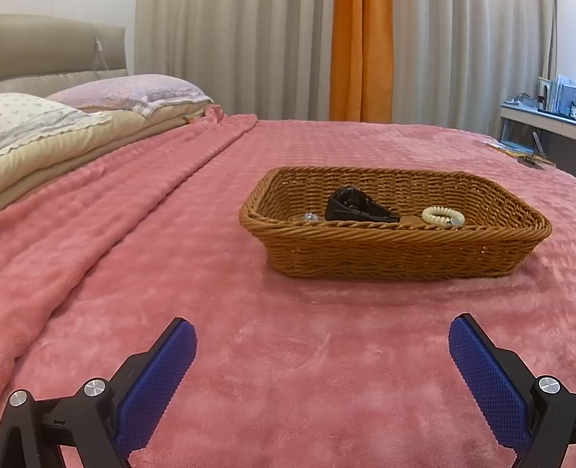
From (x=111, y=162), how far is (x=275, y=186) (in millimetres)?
433

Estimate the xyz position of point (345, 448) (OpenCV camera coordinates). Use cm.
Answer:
(2.6, 10.9, 13.2)

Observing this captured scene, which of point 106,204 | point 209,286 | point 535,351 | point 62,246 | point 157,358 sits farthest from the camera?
point 106,204

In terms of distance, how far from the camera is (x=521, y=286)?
0.239m

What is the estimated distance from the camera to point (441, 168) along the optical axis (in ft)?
2.048

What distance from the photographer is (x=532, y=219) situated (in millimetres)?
243

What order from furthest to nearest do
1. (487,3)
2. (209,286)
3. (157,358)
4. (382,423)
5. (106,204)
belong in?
1. (487,3)
2. (106,204)
3. (209,286)
4. (382,423)
5. (157,358)

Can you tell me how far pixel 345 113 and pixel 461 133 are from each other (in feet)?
2.840

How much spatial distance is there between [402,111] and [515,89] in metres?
0.938

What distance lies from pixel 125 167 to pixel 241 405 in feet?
1.908

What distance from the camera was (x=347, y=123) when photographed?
1343 mm

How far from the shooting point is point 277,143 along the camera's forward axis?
86.8 centimetres

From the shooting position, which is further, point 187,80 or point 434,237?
point 187,80

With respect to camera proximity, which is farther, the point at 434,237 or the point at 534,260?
the point at 534,260

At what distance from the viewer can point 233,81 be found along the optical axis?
187.6 cm

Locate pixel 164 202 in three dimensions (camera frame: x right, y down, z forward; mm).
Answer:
(-188, -48, 457)

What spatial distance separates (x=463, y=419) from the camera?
0.135 metres

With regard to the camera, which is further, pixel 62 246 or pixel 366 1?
pixel 366 1

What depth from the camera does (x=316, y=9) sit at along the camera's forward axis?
1.643 meters

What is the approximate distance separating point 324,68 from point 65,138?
1.700 metres

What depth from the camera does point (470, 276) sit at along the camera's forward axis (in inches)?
10.18

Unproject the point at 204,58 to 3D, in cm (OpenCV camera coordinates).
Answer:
(-57.7, -115.0, 182.3)

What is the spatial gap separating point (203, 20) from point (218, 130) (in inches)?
50.45
